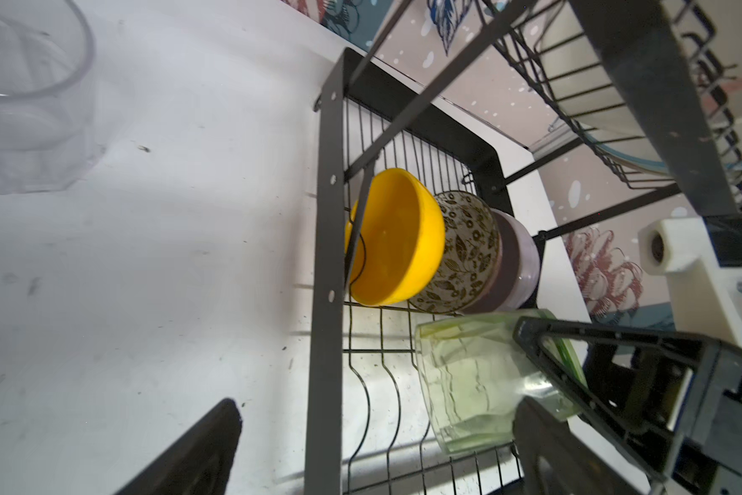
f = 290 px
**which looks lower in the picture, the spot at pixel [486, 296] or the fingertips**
the fingertips

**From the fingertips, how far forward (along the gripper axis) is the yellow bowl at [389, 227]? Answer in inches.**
7.4 inches

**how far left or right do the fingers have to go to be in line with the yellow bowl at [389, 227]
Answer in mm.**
right 17 millimetres

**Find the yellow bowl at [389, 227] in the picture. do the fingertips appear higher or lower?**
lower

